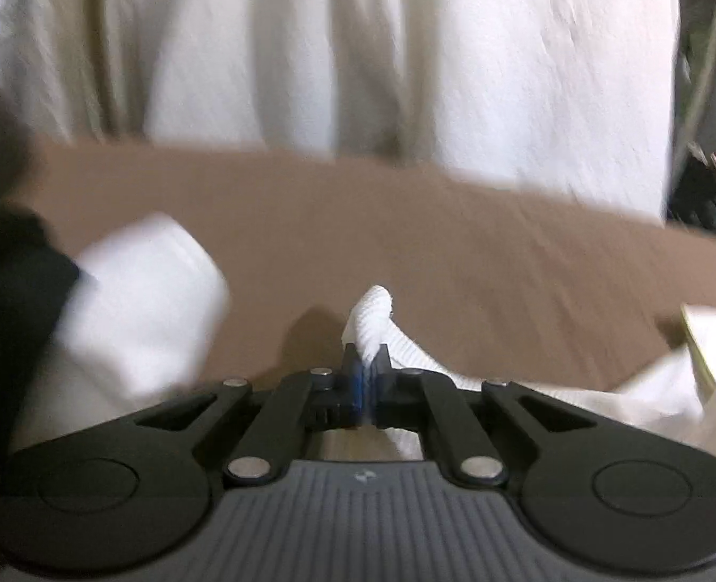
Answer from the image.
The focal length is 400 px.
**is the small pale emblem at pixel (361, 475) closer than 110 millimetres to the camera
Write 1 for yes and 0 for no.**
1

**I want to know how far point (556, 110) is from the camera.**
~434 millimetres

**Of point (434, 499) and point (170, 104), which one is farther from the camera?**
point (170, 104)

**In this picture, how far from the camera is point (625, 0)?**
~336 millimetres

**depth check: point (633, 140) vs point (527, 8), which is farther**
point (633, 140)

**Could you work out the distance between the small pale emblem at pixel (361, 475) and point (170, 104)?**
~606 millimetres

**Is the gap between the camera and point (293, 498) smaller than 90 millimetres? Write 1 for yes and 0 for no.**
1

